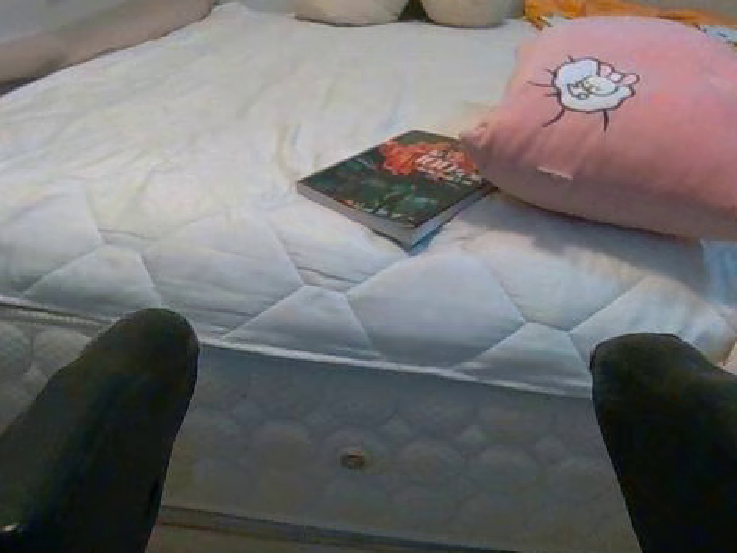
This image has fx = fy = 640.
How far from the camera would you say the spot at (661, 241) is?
around 584mm
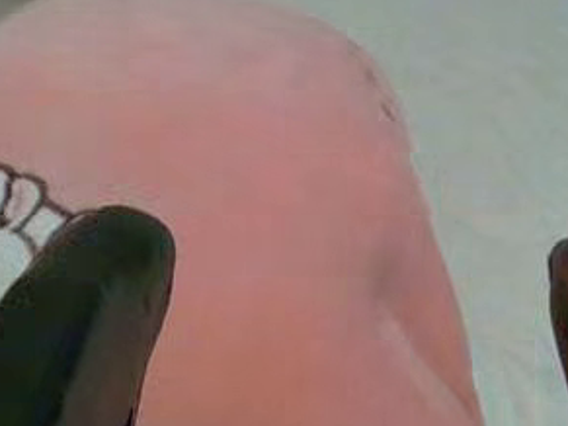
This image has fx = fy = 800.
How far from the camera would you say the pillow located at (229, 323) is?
around 242mm
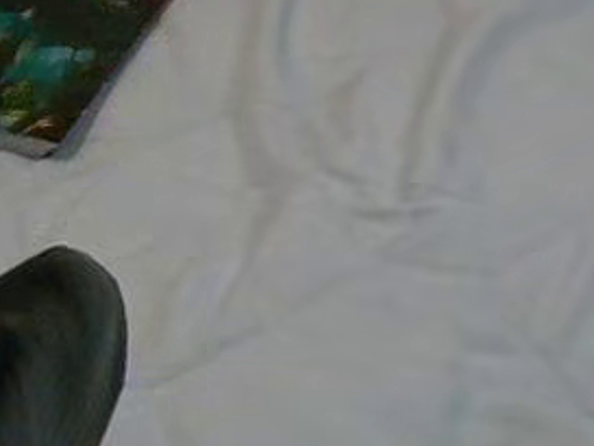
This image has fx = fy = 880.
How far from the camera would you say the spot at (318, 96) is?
around 353mm
